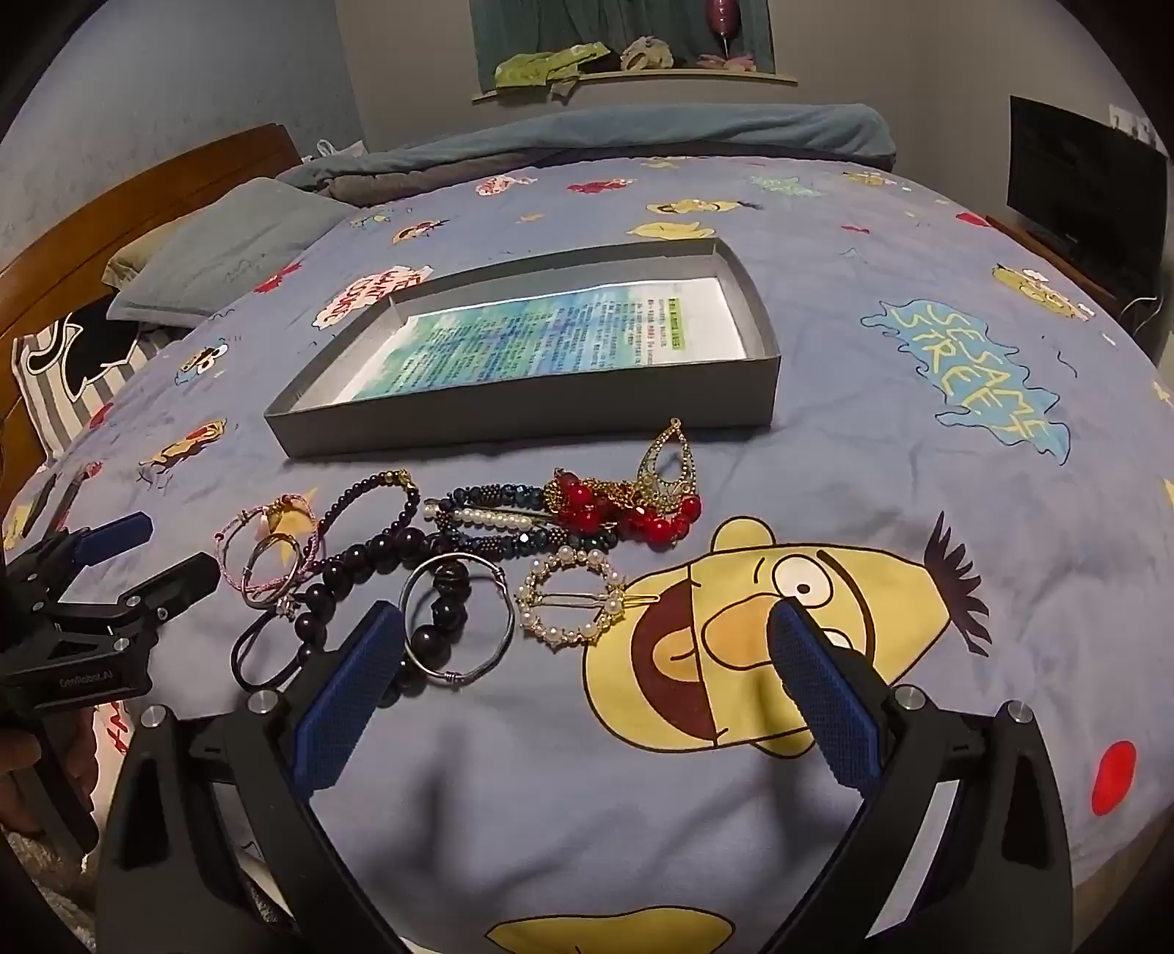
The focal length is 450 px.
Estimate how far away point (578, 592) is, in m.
0.163
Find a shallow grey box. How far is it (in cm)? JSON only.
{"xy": [698, 392], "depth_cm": 18.4}
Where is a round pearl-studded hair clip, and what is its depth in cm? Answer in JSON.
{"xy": [609, 604], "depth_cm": 15.6}
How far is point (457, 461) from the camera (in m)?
0.219
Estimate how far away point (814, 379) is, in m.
0.215
